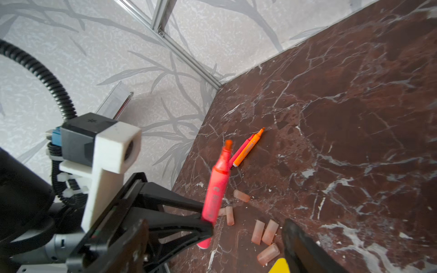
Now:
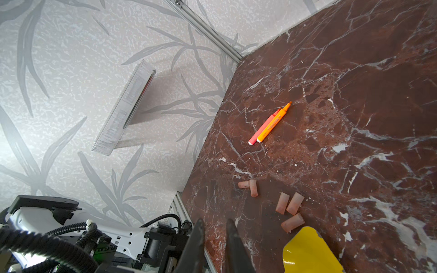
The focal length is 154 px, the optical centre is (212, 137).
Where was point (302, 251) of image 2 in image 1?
out of view
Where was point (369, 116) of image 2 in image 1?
[330, 143]
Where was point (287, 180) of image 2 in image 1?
[262, 207]
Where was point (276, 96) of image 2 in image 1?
[251, 122]
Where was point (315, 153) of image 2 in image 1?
[286, 178]
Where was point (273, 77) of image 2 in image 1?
[248, 104]
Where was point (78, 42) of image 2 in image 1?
[50, 60]
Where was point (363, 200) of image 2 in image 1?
[332, 227]
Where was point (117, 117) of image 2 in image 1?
hidden
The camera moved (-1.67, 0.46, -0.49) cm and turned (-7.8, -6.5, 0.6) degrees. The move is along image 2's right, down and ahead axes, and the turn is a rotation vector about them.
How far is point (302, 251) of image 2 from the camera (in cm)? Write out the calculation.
Match in image 1: out of view, so can't triangulate
Estimated depth ≈ 23.1 cm
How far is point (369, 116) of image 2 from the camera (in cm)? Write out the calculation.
Match in image 1: (330, 143)
Lens distortion: small
With the camera's turn undone = (330, 143) rotated by (7.8, 6.5, -0.6) degrees = (361, 120)
Parallax in x = 361 - 369 = -8 px, too small to triangulate
Estimated depth ≈ 24.3 cm
